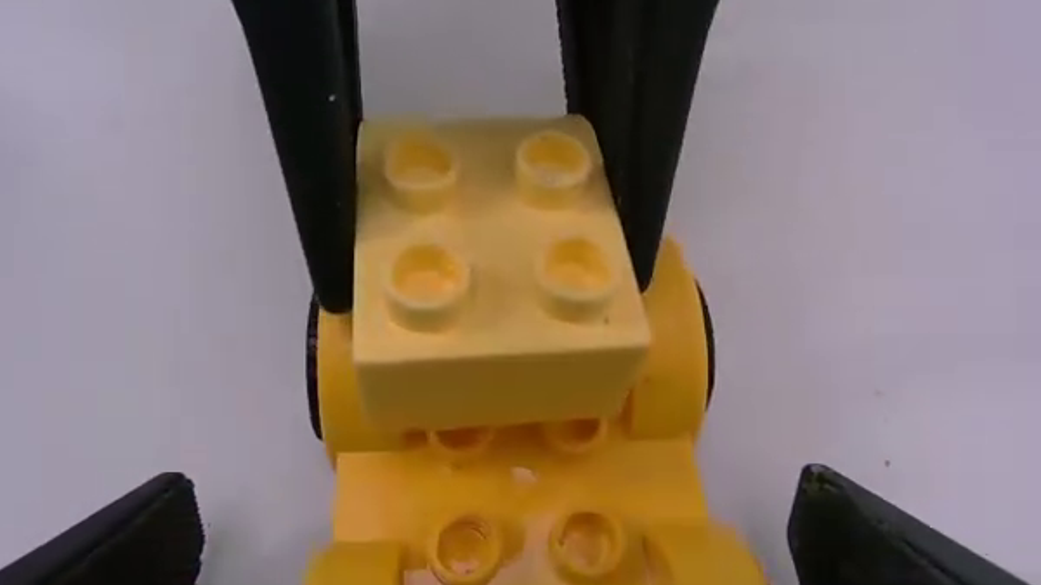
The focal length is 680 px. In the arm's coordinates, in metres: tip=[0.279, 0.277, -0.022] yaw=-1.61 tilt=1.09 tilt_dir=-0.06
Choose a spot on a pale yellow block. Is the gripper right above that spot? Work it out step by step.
Pale yellow block: pixel (502, 242)
Going straight down, the gripper lands at: (492, 507)
Offset right in the picture ≈ 0.000 m
Offset up in the picture ≈ 0.021 m
Picture right, in the arm's axes = (cos(yaw), sin(yaw)) = (cos(-1.61), sin(-1.61)) = (-0.039, -0.999)
Picture up, in the arm's axes = (-sin(yaw), cos(yaw)) = (0.999, -0.039)
Move = offset right * picture right + offset up * picture up = 0.000 * (-0.039, -0.999) + 0.021 * (0.999, -0.039) = (0.021, -0.001) m
New position = tip + move = (0.279, 0.277) + (0.021, -0.001) = (0.300, 0.276) m
Distance to move = sqrt(0.021^2 + (-0.001)^2) = 0.021 m
Lined up (within 0.02 m)? 0.021 >= 0.02, so no
